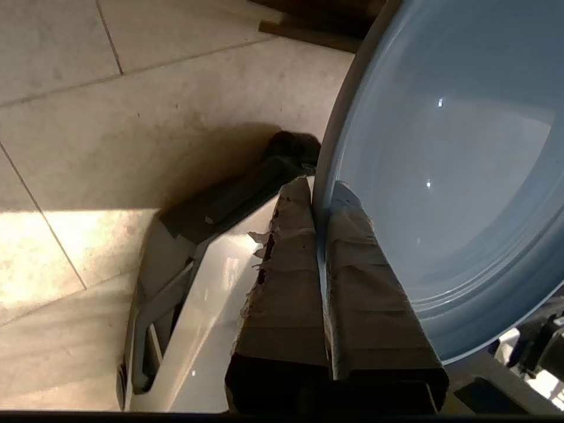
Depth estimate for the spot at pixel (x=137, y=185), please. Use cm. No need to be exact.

63 cm

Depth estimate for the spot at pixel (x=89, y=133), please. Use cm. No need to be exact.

56 cm

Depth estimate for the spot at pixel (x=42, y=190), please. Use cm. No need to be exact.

56 cm

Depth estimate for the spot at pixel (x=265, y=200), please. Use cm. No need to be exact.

48 cm

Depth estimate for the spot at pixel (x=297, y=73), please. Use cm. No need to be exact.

69 cm

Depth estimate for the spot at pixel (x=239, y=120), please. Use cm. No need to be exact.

67 cm

